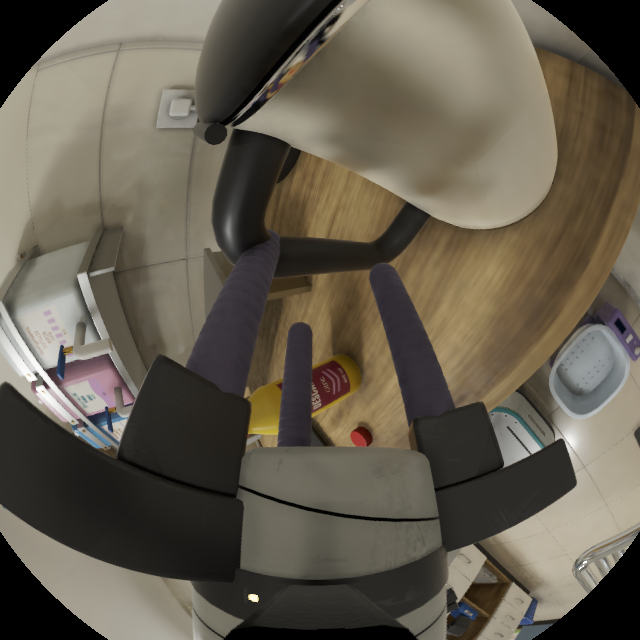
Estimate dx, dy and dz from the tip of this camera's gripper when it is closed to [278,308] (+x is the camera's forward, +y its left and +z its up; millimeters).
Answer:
(318, 81, -1)

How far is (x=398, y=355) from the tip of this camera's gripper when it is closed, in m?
0.07

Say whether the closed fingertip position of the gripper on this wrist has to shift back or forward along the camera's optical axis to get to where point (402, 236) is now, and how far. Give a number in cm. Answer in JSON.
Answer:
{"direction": "forward", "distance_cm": 2.7}

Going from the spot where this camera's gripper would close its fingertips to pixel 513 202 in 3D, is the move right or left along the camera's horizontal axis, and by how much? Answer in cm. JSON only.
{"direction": "right", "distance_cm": 11.4}

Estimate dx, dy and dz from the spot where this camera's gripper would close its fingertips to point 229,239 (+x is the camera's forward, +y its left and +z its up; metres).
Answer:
(-0.053, 0.035, 0.009)

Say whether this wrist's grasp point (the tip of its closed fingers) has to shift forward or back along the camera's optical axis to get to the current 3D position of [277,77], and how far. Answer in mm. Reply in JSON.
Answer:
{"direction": "back", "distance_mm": 111}

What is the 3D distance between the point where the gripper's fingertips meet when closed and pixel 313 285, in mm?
216

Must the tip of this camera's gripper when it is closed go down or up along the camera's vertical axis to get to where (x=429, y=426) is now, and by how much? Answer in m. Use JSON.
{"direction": "down", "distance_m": 0.054}

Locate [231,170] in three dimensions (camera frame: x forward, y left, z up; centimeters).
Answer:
(6.6, 3.2, 5.3)

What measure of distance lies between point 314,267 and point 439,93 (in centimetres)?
10.5

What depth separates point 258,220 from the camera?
85mm

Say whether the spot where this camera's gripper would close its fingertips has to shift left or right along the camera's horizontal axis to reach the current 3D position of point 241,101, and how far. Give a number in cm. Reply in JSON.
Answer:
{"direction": "left", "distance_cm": 1.7}

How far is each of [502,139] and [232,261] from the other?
0.399ft

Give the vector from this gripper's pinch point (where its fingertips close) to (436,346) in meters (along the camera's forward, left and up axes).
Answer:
(0.078, -0.122, -0.051)

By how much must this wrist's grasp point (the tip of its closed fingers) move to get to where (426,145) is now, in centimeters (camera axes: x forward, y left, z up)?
(-8.6, -3.5, 3.1)

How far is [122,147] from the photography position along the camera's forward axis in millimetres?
234

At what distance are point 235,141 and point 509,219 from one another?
0.558 feet

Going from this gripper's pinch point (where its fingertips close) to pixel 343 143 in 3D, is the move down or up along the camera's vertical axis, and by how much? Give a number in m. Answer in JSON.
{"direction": "up", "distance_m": 0.032}

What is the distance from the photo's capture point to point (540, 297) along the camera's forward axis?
0.413ft

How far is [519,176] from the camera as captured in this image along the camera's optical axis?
65 millimetres
